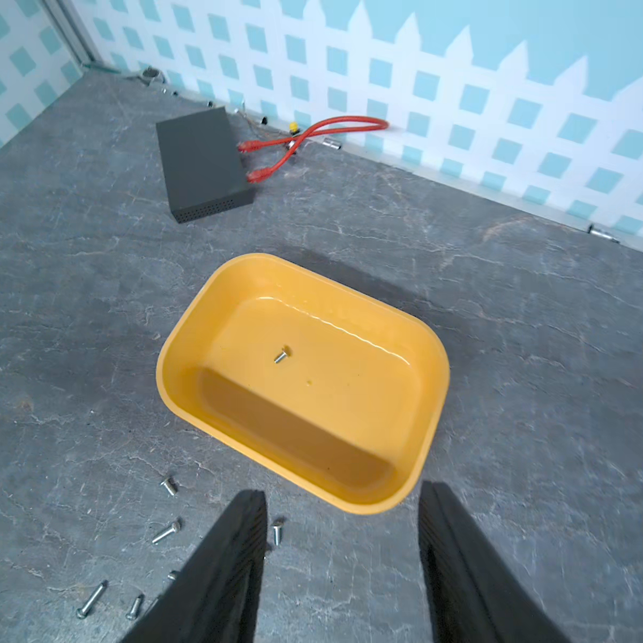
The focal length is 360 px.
Q: Let's figure out how wide the black box is. I need it in m. Answer in JSON.
A: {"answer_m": 0.102}
Q: Estimate the distance that separates the black box at (206, 175) and the screw at (88, 606). I need it in m. Answer in JSON.
A: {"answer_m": 0.433}
Q: Which lies at the greater depth: the screw at (88, 606) or the black box? Answer in JSON.
A: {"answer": "black box"}
